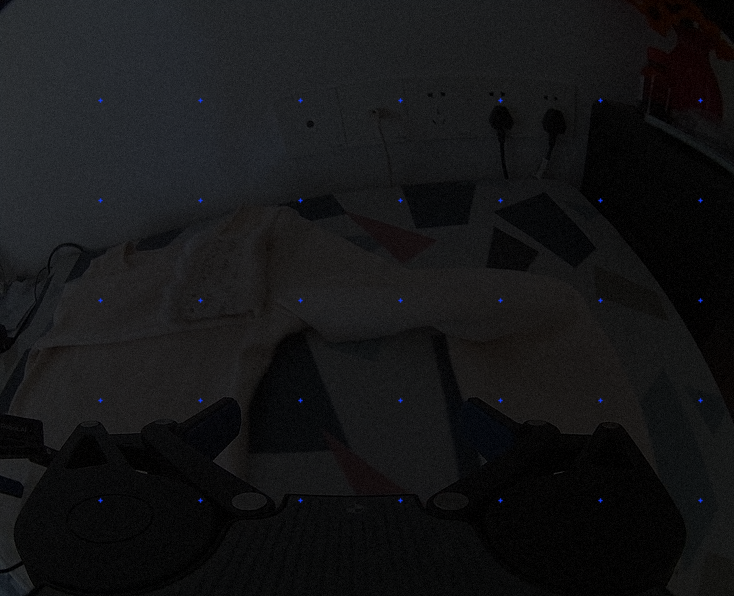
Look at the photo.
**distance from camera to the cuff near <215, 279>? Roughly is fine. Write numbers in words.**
Three hundred seventeen millimetres.

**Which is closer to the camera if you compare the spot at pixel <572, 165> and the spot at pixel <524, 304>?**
The spot at pixel <524, 304>.

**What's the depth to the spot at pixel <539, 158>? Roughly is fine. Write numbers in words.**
Four hundred nineteen millimetres.

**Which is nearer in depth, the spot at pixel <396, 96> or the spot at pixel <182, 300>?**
The spot at pixel <182, 300>.

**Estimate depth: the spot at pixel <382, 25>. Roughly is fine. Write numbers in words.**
Three hundred eleven millimetres.

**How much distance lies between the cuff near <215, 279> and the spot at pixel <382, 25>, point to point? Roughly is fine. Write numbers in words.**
Three hundred seventy millimetres.

